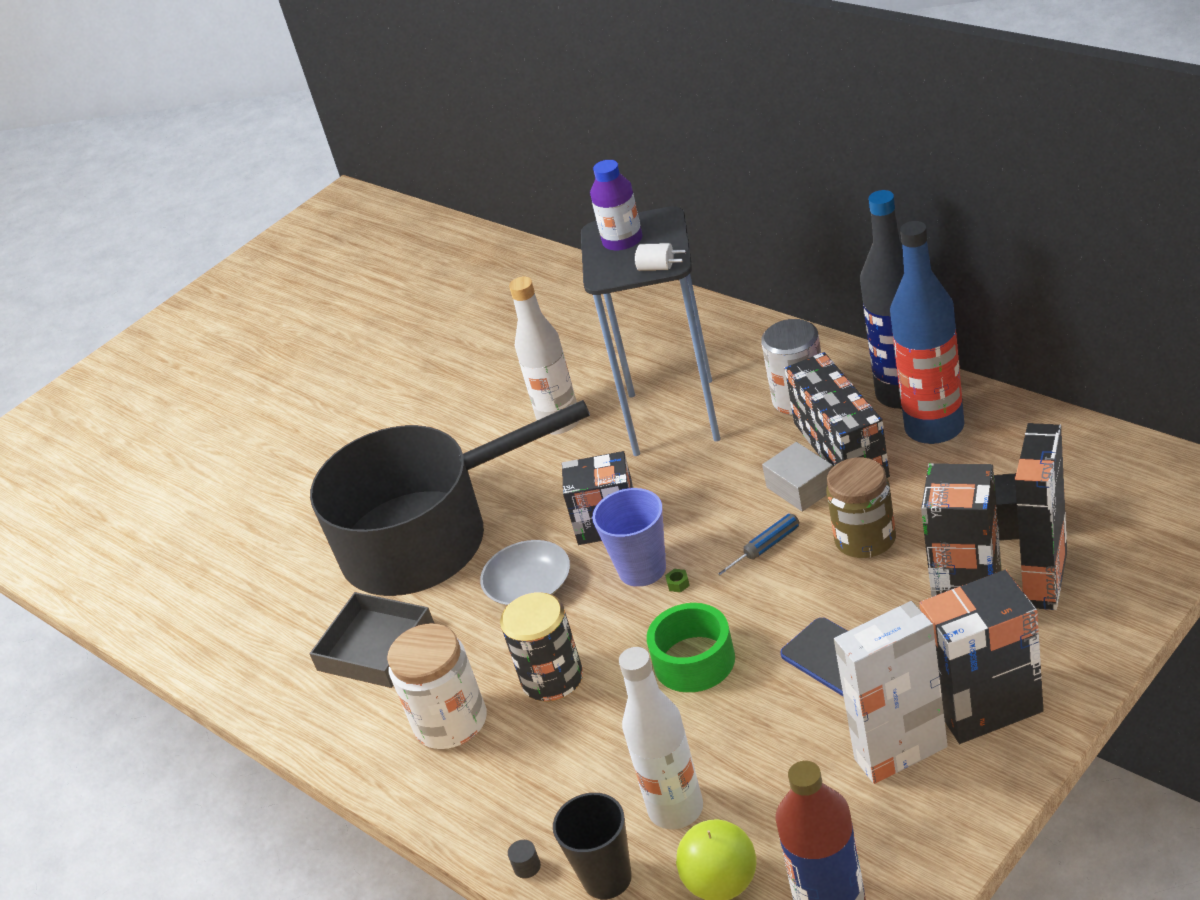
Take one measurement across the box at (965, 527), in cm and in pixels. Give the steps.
Real size ≈ 7.8 cm
Edges: (924, 531), (997, 525)
Apparent size = √((997 − 924)² + (531 − 525)²) = 73 px
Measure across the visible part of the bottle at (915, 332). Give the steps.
Real size ≈ 7.4 cm
Edges: (893, 335), (955, 329)
Apparent size = √((955 − 893)² + (335 − 329)²) = 62 px
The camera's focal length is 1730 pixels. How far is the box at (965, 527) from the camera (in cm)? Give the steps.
Depth = focal length × real size ÷ apparent size = 1730 × 7.8 ÷ 73 = 184.8 cm
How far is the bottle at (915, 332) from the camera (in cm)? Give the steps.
Depth = focal length × real size ÷ apparent size = 1730 × 7.4 ÷ 62 = 206.5 cm
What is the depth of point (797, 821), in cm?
159.2
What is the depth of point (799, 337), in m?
2.23
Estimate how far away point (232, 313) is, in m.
2.77
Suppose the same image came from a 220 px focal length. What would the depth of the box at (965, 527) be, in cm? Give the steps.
Depth = focal length × real size ÷ apparent size = 220 × 7.8 ÷ 73 = 23.5 cm
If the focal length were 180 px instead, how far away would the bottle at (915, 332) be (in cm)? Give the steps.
Depth = focal length × real size ÷ apparent size = 180 × 7.4 ÷ 62 = 21.5 cm
